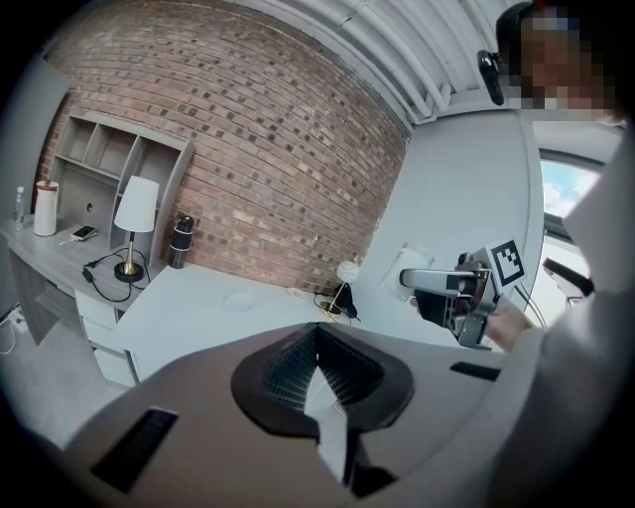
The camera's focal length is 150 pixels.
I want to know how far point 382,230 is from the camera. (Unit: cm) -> 124.7
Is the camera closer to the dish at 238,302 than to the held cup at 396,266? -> no
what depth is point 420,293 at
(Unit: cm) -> 21.9
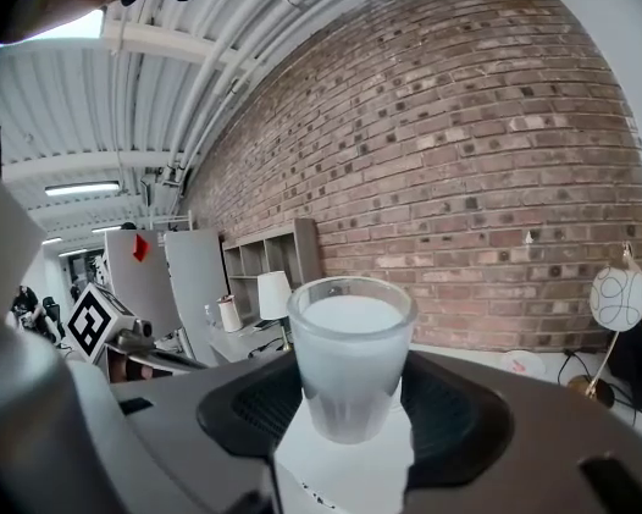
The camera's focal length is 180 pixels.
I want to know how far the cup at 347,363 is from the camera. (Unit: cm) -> 6.1
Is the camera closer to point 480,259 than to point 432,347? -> yes
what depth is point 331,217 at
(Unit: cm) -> 85.2
